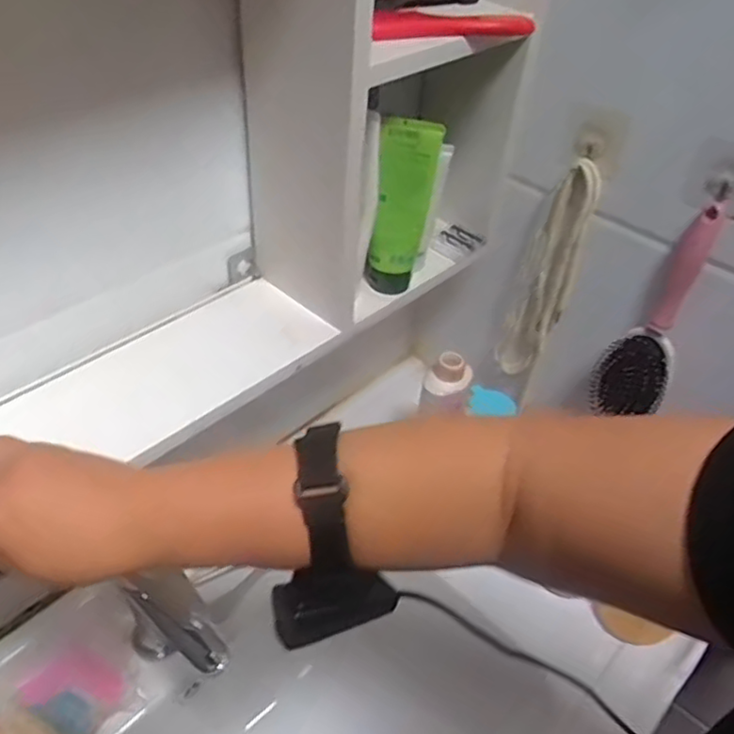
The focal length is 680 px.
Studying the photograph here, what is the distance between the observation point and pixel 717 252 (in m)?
0.583

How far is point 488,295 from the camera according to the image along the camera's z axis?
0.748 meters

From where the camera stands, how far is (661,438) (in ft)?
1.062

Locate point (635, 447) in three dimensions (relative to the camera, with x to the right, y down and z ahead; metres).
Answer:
(0.129, 0.039, 0.326)

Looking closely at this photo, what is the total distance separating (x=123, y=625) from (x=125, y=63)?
19.47 inches

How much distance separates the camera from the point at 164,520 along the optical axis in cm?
35.1

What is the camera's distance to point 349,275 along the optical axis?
0.539 meters

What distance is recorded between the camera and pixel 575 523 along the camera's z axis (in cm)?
32.8

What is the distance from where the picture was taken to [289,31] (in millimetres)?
440

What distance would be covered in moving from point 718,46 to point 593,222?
0.173 meters

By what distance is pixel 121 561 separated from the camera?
13.79 inches

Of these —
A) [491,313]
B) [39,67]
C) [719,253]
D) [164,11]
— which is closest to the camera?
[164,11]

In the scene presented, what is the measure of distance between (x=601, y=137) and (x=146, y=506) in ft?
1.629

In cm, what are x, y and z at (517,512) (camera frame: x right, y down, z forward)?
(7.5, 7.3, 34.0)

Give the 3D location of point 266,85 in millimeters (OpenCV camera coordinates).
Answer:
(-72, -201, 484)

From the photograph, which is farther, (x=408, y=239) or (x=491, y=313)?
(x=491, y=313)

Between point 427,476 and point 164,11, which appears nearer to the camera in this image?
point 427,476

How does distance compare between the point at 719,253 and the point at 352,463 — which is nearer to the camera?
the point at 352,463

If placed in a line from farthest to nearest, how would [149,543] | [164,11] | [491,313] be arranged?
[491,313], [164,11], [149,543]

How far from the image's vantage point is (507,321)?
2.485 feet

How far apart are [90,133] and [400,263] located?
27.2cm

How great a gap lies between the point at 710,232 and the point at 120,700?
667 millimetres

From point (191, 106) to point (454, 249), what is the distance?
275mm
